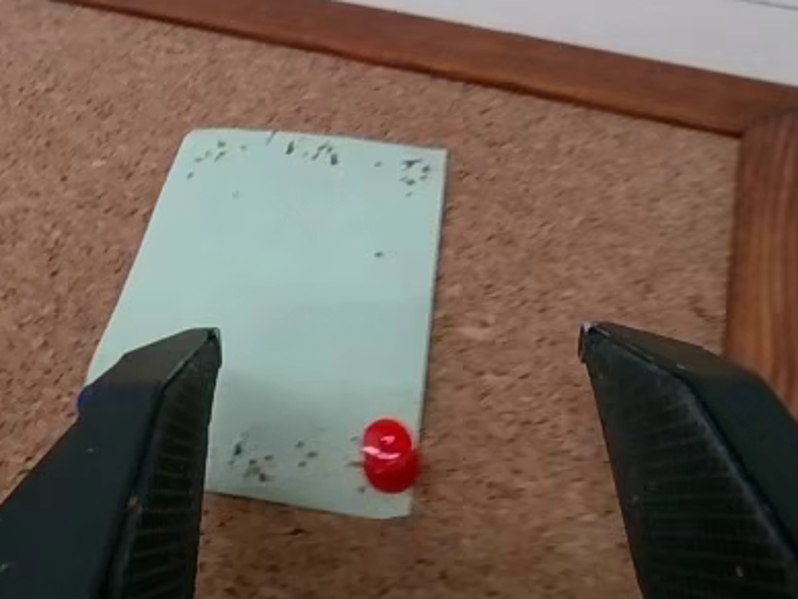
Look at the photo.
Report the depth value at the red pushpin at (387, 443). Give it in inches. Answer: 4 inches
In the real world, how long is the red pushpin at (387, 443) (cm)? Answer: 1 centimeter
